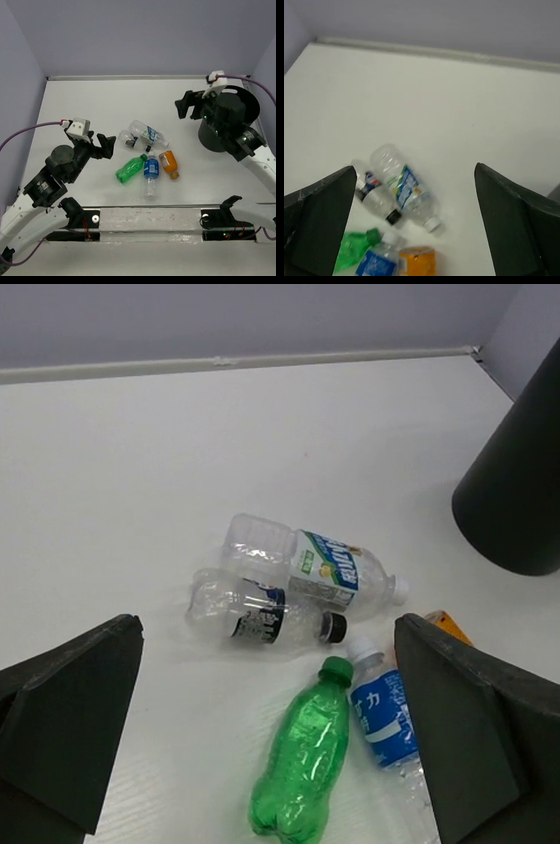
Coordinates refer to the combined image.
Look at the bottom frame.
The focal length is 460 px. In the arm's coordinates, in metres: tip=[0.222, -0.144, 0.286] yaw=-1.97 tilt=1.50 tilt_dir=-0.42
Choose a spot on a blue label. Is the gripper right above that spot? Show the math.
Blue label: at (383, 710)
Going straight down, the gripper lands at: (212, 780)
Gap right in the picture ≈ 0.136 m
Gap up in the picture ≈ 0.050 m
Picture right, in the arm's axes = (cos(yaw), sin(yaw)) = (cos(-1.97), sin(-1.97)) = (-0.389, -0.921)
Picture up, in the arm's axes = (-sin(yaw), cos(yaw)) = (0.921, -0.389)
Move = gap right * picture right + gap up * picture up = 0.136 * (-0.389, -0.921) + 0.050 * (0.921, -0.389) = (-0.007, -0.145) m
Goal = tip + move = (0.222, -0.144) + (-0.007, -0.145) = (0.215, -0.289) m
Distance to move = sqrt((-0.007)^2 + (-0.145)^2) = 0.145 m
Lined up (within 0.02 m)? 0.145 >= 0.02, so no
